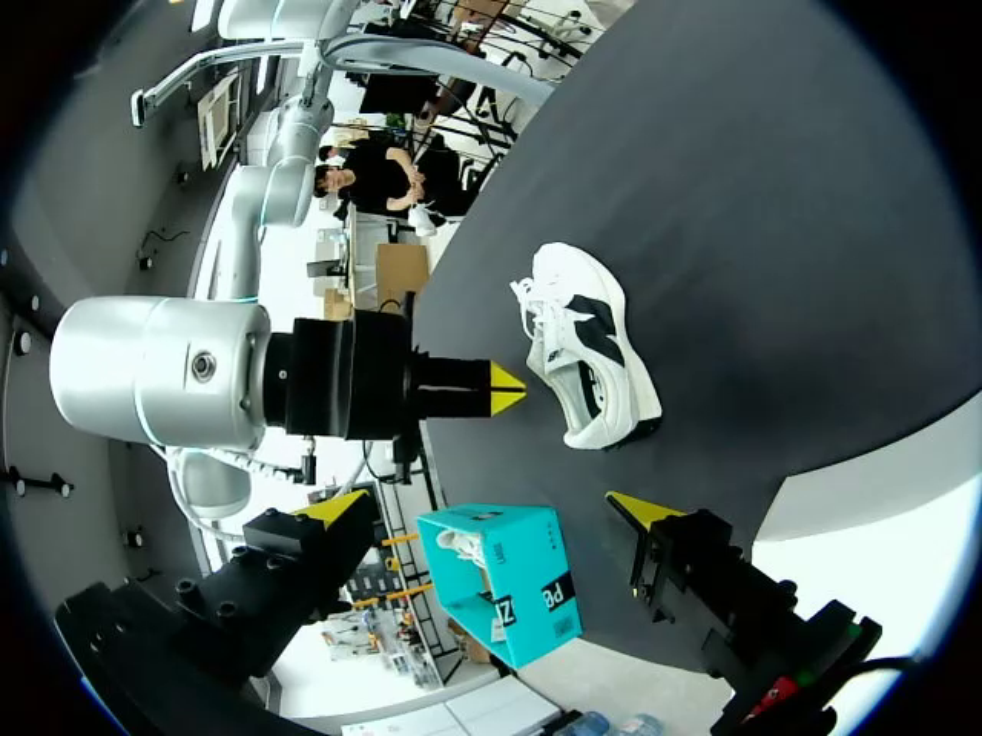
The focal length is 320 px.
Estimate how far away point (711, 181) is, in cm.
24.4
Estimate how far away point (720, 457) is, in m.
0.279
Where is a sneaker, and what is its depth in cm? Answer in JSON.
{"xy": [580, 353], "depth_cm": 34.2}
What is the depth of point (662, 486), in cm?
34.8
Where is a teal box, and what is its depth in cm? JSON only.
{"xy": [527, 617], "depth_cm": 43.5}
